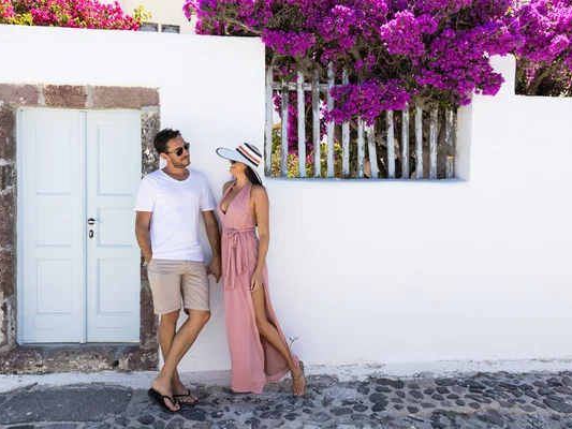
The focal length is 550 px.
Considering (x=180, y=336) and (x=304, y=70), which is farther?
(x=304, y=70)

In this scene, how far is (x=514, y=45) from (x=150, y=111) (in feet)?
9.35

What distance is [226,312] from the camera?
3911 mm

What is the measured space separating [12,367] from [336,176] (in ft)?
10.0

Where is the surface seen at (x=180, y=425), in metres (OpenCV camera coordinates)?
(-0.67, 1.35, 3.52)

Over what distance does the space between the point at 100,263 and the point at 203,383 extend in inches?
48.9

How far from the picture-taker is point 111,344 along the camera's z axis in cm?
435

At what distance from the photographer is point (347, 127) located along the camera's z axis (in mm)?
4532

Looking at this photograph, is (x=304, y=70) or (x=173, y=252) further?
(x=304, y=70)

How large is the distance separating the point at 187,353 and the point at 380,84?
2.60 metres

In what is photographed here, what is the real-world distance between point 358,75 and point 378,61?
0.20 metres

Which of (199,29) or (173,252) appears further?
(199,29)

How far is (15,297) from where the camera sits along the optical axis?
4.21m

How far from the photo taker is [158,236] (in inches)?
148

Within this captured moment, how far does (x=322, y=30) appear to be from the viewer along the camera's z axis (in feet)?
13.8

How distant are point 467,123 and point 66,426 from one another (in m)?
3.71

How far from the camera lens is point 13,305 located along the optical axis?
4.17 meters

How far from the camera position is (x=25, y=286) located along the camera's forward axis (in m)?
4.28

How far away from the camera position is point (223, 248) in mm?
3901

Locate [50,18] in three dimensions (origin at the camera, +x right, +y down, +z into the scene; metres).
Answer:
(-2.29, -1.91, 5.34)

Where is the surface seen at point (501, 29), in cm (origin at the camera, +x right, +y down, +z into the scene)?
(165, -142, 423)
